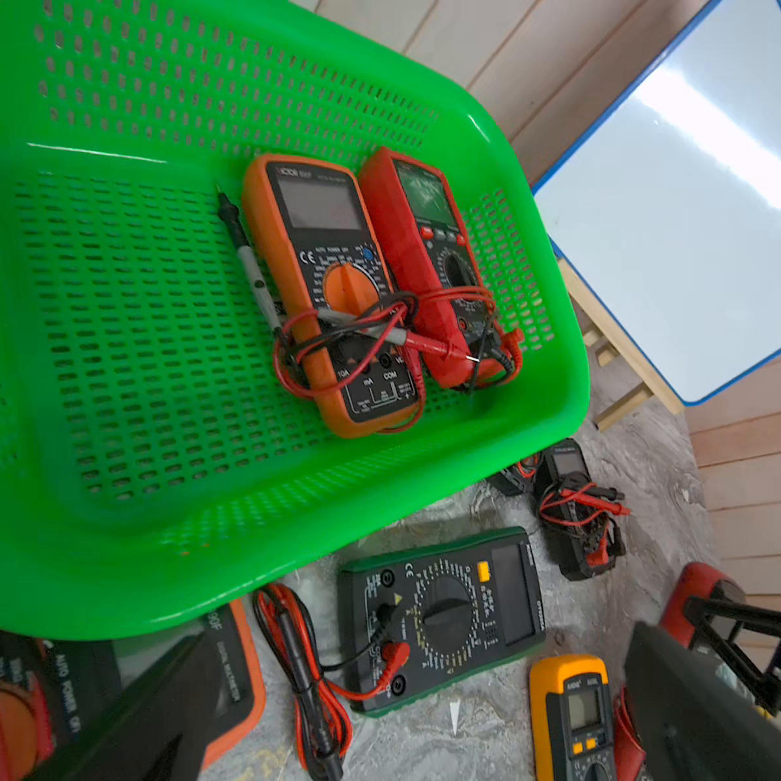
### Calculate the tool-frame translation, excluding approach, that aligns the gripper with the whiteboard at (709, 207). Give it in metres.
right 0.241 metres and up 0.057 metres

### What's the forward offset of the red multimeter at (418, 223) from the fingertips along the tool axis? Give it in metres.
0.270 metres

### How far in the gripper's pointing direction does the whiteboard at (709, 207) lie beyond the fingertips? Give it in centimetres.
33.4 centimetres

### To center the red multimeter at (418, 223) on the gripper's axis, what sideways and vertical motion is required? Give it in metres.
left 0.003 metres and up 0.051 metres

